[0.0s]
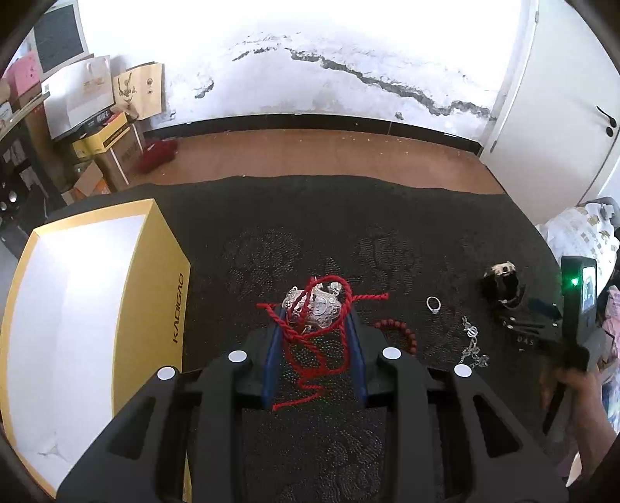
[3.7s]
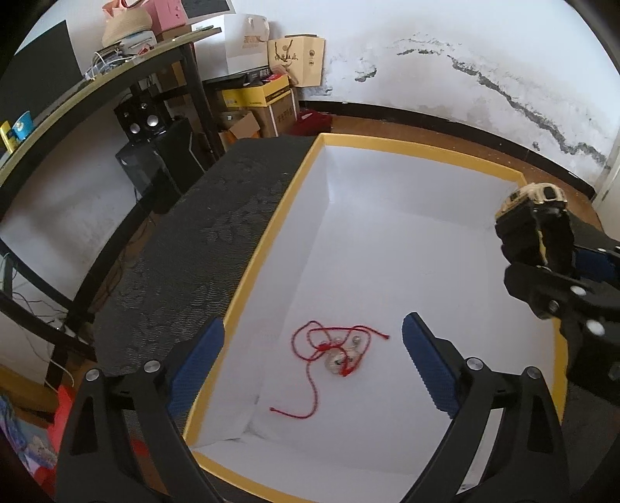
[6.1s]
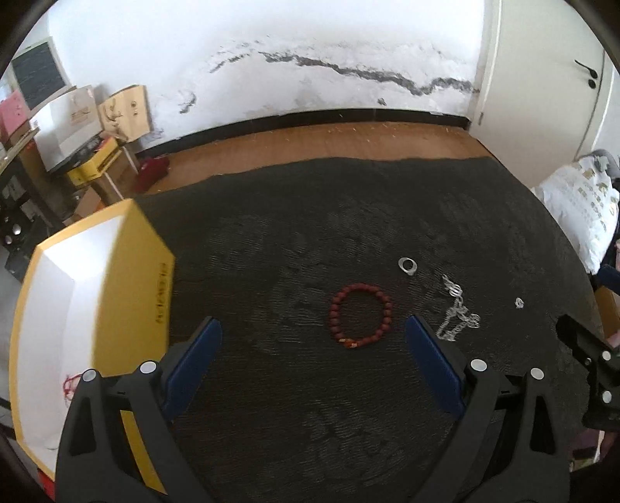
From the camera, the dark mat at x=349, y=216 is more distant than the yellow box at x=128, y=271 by 5.2 inches.
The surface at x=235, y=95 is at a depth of 45.2 inches.
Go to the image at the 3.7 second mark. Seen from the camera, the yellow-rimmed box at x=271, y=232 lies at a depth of 6.7 inches.
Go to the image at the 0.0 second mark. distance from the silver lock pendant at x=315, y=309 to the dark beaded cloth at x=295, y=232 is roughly 7.4 inches
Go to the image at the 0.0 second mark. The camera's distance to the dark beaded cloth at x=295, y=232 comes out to 11.7 inches.
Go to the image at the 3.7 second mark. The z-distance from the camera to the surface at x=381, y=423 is 6.5 inches.
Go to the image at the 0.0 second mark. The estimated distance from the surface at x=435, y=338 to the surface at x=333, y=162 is 42.8 inches.
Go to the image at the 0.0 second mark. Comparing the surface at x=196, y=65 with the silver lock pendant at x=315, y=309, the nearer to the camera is the silver lock pendant at x=315, y=309.
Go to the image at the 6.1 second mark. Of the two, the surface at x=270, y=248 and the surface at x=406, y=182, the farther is the surface at x=406, y=182.
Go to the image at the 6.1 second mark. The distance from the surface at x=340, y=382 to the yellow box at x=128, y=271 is 8.5 inches.
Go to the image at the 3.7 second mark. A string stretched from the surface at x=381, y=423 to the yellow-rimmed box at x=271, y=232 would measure 7.6 inches.
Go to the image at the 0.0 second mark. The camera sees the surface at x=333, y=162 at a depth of 45.8 inches.
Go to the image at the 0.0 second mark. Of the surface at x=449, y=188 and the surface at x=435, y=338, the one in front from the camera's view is the surface at x=435, y=338.
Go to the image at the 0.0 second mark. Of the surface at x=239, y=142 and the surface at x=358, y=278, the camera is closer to the surface at x=358, y=278.
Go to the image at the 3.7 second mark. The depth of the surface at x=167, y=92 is 24.8 inches.
